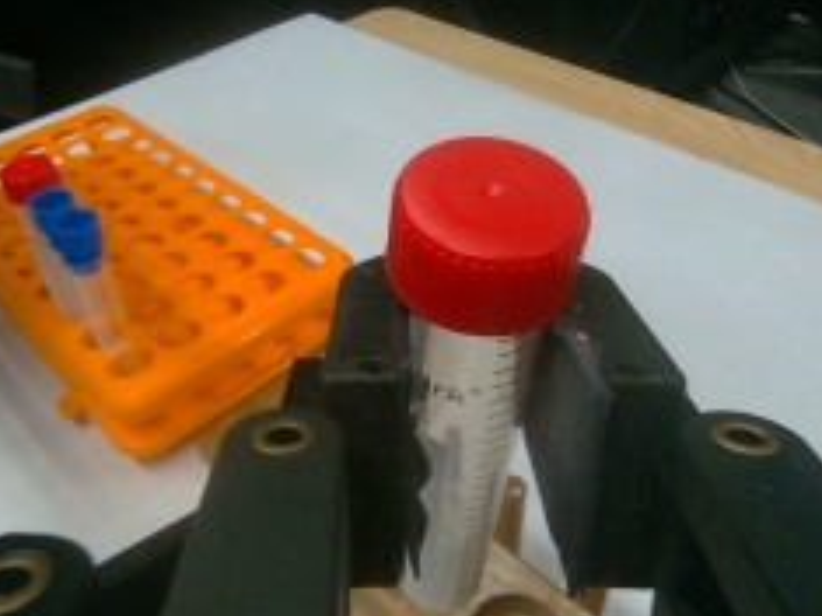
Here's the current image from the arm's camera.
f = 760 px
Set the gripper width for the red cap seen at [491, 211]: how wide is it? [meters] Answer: about 0.017 meters
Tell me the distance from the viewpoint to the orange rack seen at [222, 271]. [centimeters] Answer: about 34.7 centimeters
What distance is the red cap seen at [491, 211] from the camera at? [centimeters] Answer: about 6.5 centimeters
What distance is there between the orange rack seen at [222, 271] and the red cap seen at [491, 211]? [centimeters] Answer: about 29.4 centimeters
